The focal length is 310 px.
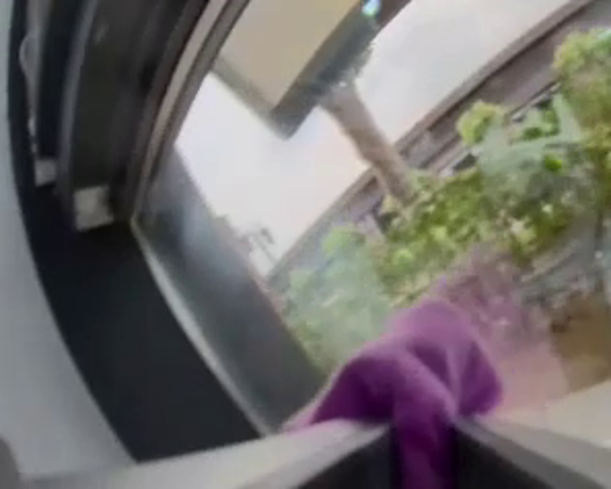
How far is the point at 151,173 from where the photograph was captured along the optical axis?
12.84 inches

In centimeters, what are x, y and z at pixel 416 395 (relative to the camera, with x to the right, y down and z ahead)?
(3.4, 5.1, 9.1)

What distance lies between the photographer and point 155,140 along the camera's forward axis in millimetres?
291

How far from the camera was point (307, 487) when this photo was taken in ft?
0.208

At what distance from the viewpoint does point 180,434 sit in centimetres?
28.4

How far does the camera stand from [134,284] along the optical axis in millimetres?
344

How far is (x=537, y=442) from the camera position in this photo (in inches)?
2.27

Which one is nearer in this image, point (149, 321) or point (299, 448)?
point (299, 448)

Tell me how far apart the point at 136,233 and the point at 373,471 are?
0.371 meters

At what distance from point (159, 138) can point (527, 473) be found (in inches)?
13.35

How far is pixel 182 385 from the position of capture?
31.2cm

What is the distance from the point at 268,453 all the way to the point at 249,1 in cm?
26.2

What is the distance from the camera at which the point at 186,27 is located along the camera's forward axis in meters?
0.208

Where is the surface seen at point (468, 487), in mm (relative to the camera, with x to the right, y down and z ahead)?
(47, 81, 74)

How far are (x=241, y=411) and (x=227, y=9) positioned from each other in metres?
0.361
